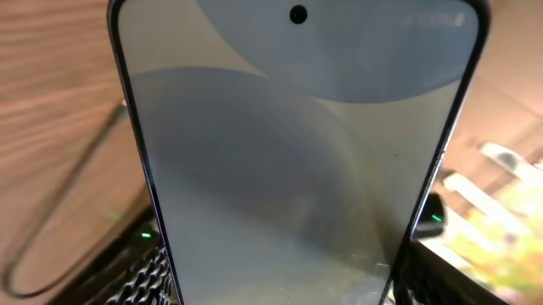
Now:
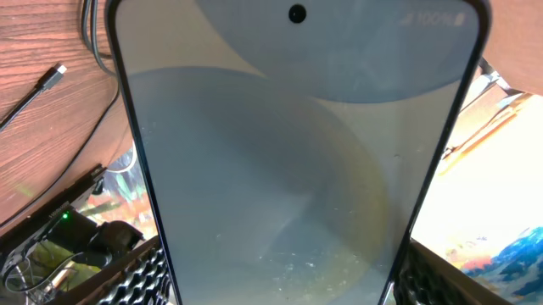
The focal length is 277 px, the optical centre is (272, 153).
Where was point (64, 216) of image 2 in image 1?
[146, 235]
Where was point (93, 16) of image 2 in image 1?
hidden
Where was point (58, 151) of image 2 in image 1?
[136, 175]
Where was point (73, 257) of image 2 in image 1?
hidden
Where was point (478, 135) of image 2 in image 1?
out of view
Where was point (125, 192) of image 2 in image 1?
hidden
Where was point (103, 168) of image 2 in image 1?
hidden
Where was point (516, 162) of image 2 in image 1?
out of view
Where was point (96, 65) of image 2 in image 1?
hidden
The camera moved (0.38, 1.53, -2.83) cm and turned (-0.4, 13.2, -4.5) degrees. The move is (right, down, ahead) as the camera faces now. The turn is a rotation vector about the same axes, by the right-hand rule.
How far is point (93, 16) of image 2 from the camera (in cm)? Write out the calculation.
Match in image 1: hidden, so can't triangulate
Depth ≈ 26.9 cm
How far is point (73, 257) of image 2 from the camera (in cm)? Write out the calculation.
Match in image 1: hidden, so can't triangulate
Depth ≈ 48.2 cm
